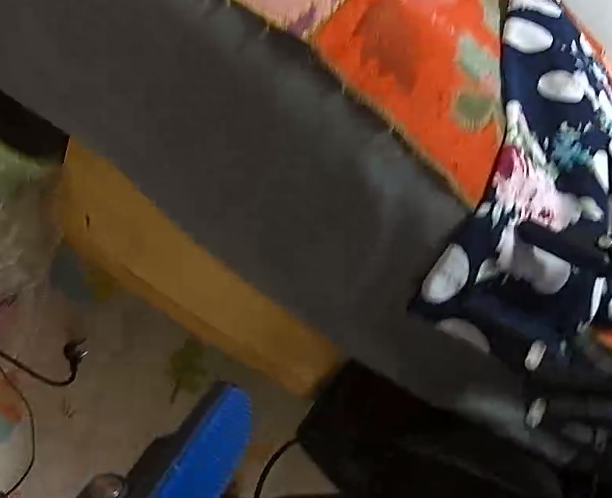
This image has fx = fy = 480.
Input: Range to the point at (503, 249) in inches?
Output: ~8.5 inches.
Input: which is deeper the point at (403, 207) or the point at (124, 335)
Output: The point at (124, 335).
Input: Along the viewing direction, how far away is the point at (167, 59) in inches?
Output: ~7.6 inches.
Input: Give me the depth of the point at (290, 115). Give it in inches.
Output: ~7.9 inches.
Input: Quick one: depth of the point at (479, 129) in inches?
Output: ~9.1 inches.
Input: How far is the point at (157, 100) from me, looking through this camera in inches?
Output: ~8.2 inches.
